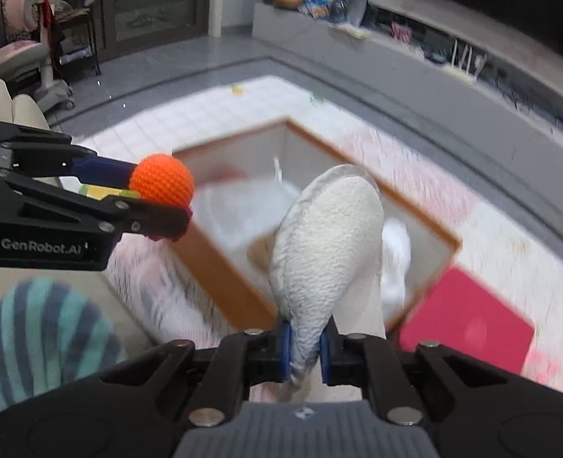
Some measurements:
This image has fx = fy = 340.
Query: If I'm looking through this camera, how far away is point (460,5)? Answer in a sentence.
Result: That's 1.36 m.
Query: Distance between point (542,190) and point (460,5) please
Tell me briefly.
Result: Just about 1.09 m.
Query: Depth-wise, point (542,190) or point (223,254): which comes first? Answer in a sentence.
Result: That's point (223,254).
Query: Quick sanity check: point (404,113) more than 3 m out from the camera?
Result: No
